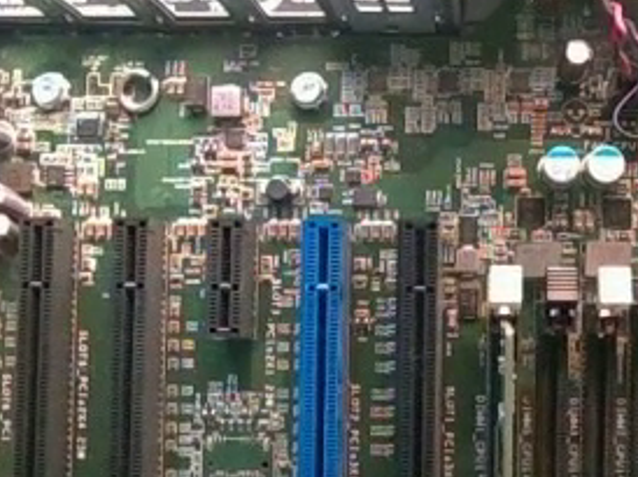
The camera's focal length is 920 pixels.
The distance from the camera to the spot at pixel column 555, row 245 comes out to 19.3 cm.
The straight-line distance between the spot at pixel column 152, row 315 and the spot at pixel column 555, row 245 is 8.9 cm.
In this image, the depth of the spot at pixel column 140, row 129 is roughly 21.8 cm.
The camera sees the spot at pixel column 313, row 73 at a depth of 21.1 cm.
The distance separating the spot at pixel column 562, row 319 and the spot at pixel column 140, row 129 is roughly 10.4 cm.
